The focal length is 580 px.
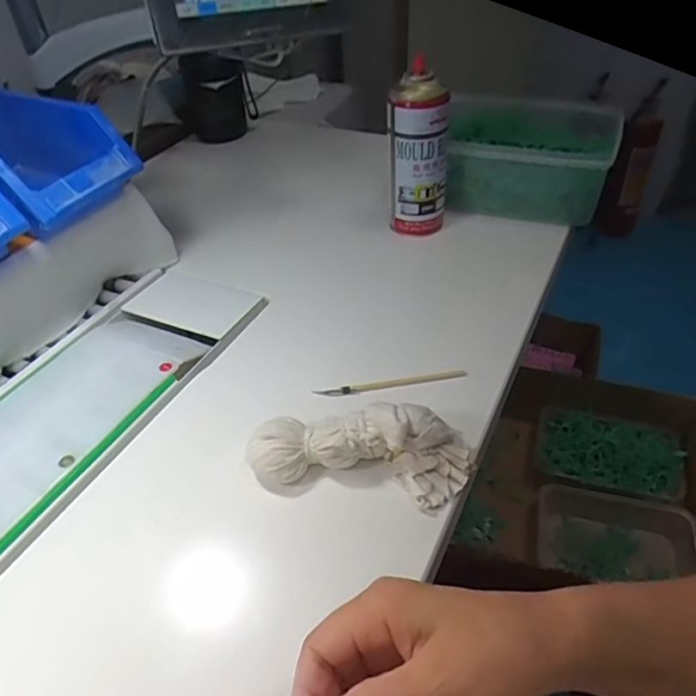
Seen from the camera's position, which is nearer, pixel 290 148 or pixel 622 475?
pixel 622 475

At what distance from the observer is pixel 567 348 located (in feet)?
4.81

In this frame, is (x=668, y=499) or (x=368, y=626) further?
(x=668, y=499)

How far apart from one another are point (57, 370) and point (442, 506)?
1.177 ft

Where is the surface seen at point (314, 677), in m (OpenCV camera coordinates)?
(-0.015, 0.149, 0.263)

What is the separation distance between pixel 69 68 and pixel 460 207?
20.14 inches

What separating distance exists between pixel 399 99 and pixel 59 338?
422 mm

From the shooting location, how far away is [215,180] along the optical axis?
0.92 m

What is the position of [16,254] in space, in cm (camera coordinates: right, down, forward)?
(-28.4, -8.0, 50.0)

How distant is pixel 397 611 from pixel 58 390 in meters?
0.38

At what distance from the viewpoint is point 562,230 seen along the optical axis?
70.6 cm

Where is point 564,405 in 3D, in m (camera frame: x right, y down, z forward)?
(0.274, 0.072, 0.737)

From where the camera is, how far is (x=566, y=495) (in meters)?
0.68

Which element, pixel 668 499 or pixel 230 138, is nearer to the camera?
pixel 668 499

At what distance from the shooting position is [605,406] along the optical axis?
72.5 cm

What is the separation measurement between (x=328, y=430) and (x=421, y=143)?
354 mm

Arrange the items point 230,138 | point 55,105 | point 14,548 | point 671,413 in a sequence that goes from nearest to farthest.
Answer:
point 14,548 < point 55,105 < point 671,413 < point 230,138

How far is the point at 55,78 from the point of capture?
72.1 centimetres

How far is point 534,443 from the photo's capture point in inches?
30.19

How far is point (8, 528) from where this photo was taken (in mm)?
403

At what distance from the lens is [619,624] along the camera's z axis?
0.26 meters

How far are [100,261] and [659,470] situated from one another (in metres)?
0.67

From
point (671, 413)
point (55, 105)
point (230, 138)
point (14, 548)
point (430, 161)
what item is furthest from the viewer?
point (230, 138)
